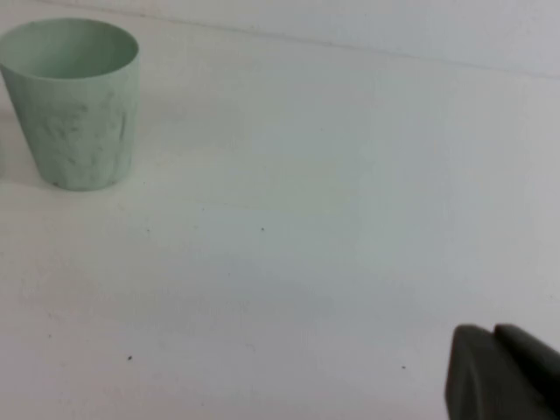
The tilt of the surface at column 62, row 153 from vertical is 10 degrees.
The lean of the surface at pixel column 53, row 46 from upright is 10 degrees.
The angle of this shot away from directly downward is 49 degrees.
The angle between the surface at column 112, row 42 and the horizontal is 75 degrees.
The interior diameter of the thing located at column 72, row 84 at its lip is 0.074m.
